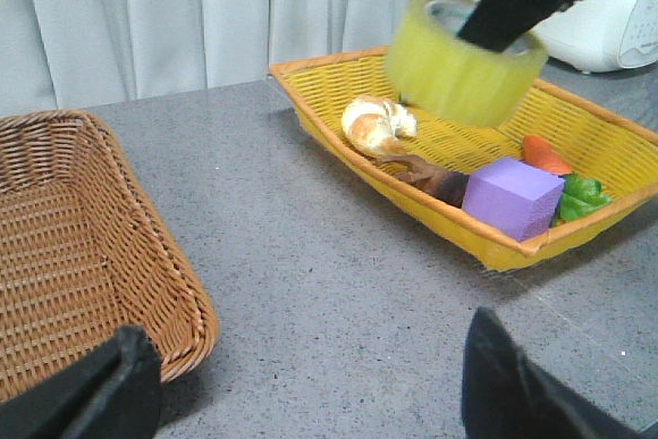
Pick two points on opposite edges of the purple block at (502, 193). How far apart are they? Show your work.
Real size ≈ 8.1 cm
Endpoints: (469, 180), (553, 214)
Size in the image = sqrt((553 - 469)^2 + (214 - 180)^2) = 91 px
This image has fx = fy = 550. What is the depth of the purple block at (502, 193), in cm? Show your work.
Distance from the camera = focal length * real size / size in the image = 550 * 8.1 / 91 = 49.0 cm
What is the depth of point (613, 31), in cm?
82.3
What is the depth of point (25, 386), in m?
0.351
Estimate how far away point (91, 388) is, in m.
0.086
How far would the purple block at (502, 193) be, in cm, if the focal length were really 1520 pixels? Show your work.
Distance from the camera = focal length * real size / size in the image = 1520 * 8.1 / 91 = 135.3 cm
